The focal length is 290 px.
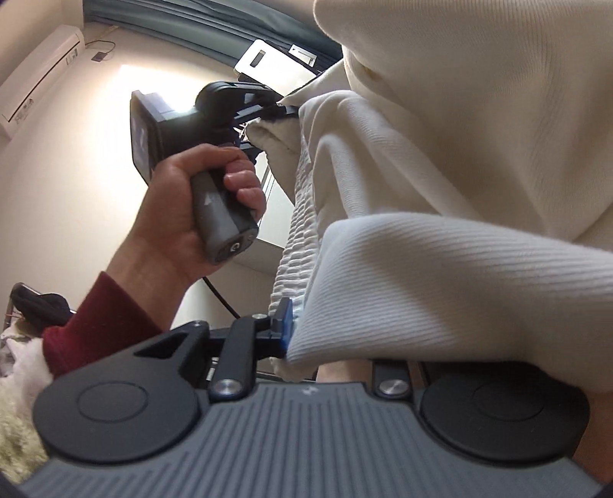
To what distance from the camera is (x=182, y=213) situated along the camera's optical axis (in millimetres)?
210

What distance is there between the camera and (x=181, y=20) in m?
1.32

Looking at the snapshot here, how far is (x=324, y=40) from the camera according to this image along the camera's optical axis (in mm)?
1431

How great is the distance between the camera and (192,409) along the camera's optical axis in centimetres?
4.6

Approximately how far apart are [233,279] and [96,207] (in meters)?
0.81

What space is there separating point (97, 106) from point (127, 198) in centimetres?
68.0

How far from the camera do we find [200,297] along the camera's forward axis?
125.0 centimetres

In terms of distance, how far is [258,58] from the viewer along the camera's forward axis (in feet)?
3.60

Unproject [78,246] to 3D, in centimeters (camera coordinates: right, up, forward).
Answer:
(-112.3, -3.7, 104.1)

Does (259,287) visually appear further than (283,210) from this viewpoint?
Yes

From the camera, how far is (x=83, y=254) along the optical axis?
104.8cm

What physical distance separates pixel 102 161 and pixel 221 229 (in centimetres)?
146.7

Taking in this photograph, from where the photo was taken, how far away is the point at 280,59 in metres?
1.17

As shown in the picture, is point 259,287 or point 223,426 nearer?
point 223,426

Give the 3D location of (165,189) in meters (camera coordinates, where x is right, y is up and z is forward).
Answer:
(-0.116, 0.039, 0.204)

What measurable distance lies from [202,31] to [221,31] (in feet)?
0.44

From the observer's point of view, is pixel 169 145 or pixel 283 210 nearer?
pixel 169 145
